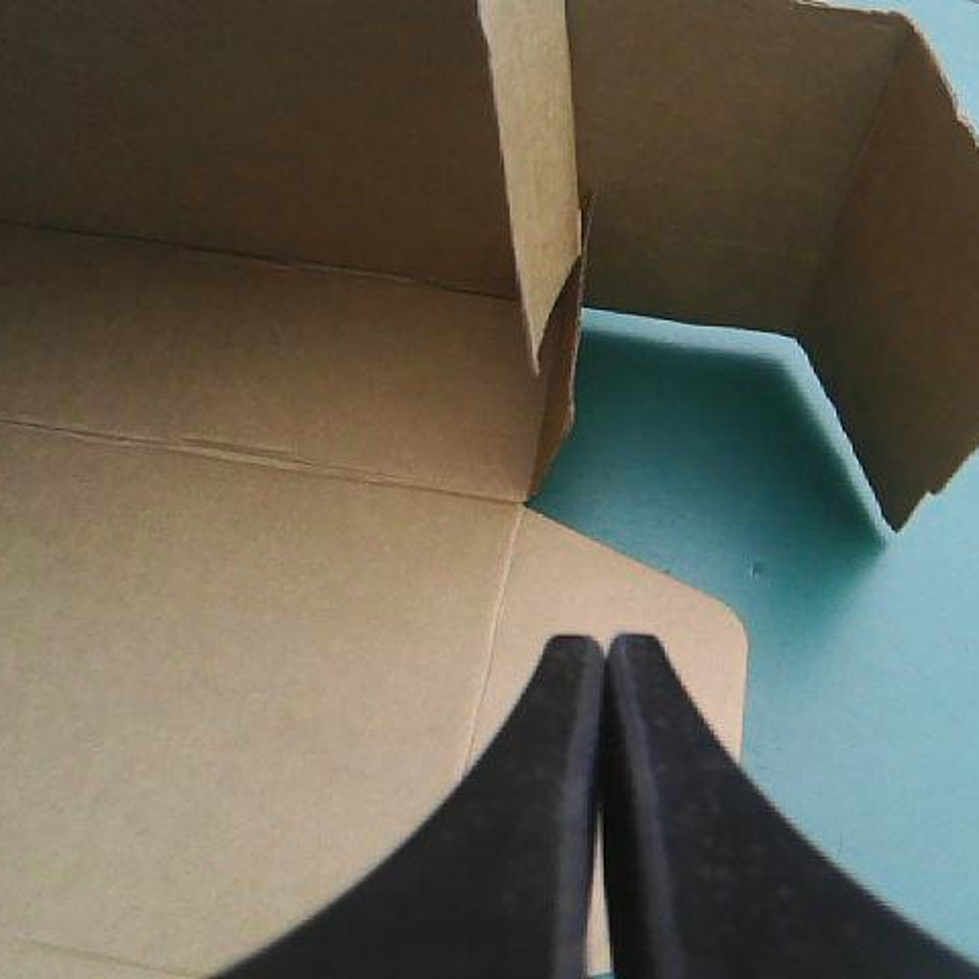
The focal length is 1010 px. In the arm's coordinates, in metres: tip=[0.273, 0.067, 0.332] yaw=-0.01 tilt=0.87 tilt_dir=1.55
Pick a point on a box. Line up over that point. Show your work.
Box: pixel (270, 274)
Going straight down, the gripper lands at: (571, 895)
Offset right in the picture ≈ -0.142 m
Offset up in the picture ≈ 0.250 m
Picture right, in the arm's axes = (cos(yaw), sin(yaw)) = (cos(-0.01), sin(-0.01)) = (1.000, -0.010)
Picture up, in the arm's axes = (-sin(yaw), cos(yaw)) = (0.010, 1.000)
Move = offset right · picture right + offset up · picture up = -0.142 · (1.000, -0.010) + 0.250 · (0.010, 1.000) = (-0.139, 0.251) m
New position = tip + move = (0.273, 0.067) + (-0.139, 0.251) = (0.134, 0.318) m
Distance to move = √((-0.139)² + 0.251²) = 0.287 m
Lined up before the move (within 0.02 m)? 0.287 ≥ 0.02, so no
